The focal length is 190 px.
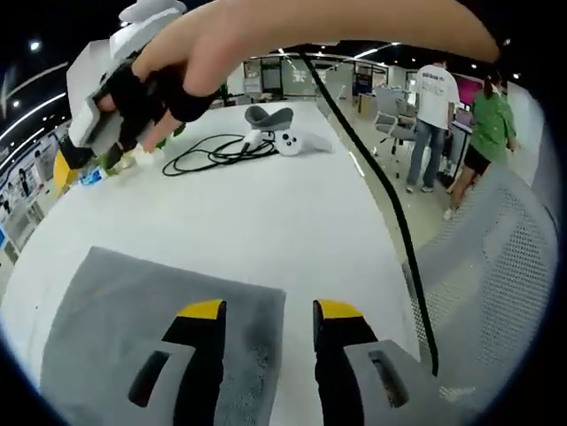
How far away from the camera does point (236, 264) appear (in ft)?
0.657

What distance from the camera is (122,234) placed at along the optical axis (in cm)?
24.0

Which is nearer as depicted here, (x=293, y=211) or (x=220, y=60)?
(x=220, y=60)

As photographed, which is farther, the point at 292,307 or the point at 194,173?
the point at 194,173

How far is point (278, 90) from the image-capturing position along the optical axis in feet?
16.768

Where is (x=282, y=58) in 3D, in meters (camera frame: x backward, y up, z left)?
(-4.420, 4.998, -0.160)

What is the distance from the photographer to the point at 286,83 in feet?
16.190

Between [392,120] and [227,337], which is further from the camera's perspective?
[392,120]

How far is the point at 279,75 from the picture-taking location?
4810 mm

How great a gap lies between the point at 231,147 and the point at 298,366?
50.5cm

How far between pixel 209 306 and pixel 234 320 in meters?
0.070

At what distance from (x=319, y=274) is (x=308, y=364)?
94 millimetres

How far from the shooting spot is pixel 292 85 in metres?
4.944

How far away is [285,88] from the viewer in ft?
16.480

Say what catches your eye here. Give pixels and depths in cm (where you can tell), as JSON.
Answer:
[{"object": "white controller", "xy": [288, 142], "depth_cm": 41.0}, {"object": "grey towel", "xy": [133, 311], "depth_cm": 14.4}, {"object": "grey mesh chair", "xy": [487, 266]}, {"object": "grey headset", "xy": [266, 115]}, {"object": "bare white table", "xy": [266, 213], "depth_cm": 26.6}, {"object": "coiled black cable", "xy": [208, 153]}]

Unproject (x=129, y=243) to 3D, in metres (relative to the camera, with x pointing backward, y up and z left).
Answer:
(-0.224, -0.043, 0.229)

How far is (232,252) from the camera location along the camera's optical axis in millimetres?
214

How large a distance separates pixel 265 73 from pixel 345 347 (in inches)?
261.59
